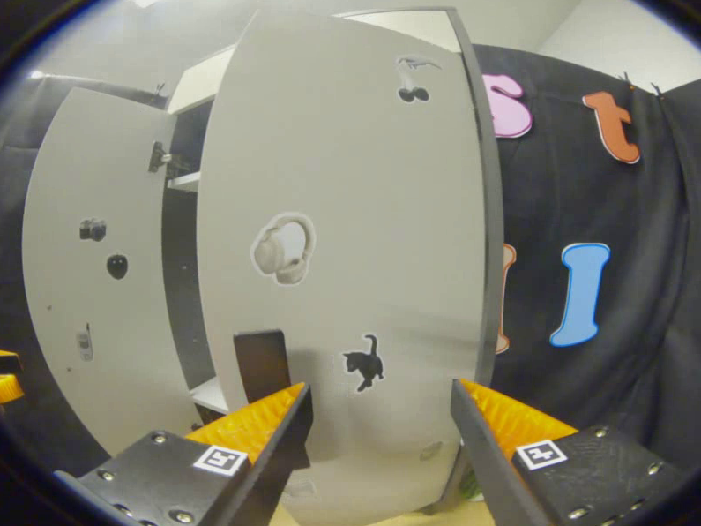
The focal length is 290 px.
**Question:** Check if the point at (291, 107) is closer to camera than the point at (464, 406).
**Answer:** No.

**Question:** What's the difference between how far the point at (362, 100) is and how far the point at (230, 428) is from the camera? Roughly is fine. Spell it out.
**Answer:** Thirteen centimetres.

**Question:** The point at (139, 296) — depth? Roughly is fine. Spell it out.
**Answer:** Thirty-five centimetres.

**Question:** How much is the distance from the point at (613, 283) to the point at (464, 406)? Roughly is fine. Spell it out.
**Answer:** Seventy-six centimetres.

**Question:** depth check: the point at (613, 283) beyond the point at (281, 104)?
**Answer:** Yes.

